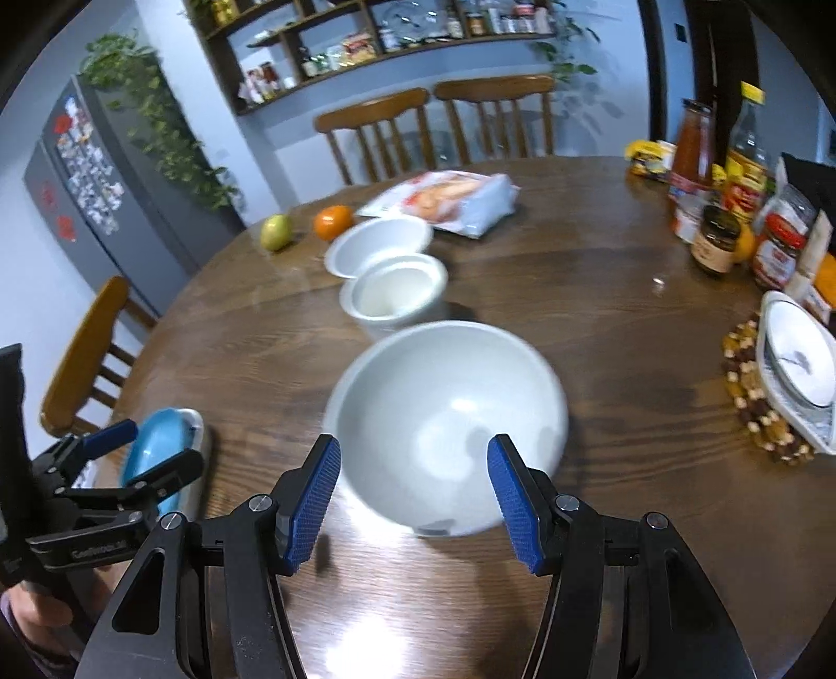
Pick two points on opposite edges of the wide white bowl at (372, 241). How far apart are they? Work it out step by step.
True size: about 12.2 cm
Opposite edges: (324, 263), (428, 223)
Apparent size = sqrt((428 - 324)^2 + (263 - 223)^2) = 111 px
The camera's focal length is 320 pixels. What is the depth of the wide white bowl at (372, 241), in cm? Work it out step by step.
Depth = focal length * true size / apparent size = 320 * 12.2 / 111 = 35.2 cm
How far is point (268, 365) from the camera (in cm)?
33.3
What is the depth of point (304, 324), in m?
0.358
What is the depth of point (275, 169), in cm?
120.9
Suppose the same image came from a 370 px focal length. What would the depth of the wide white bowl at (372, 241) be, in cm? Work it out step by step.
Depth = focal length * true size / apparent size = 370 * 12.2 / 111 = 40.7 cm
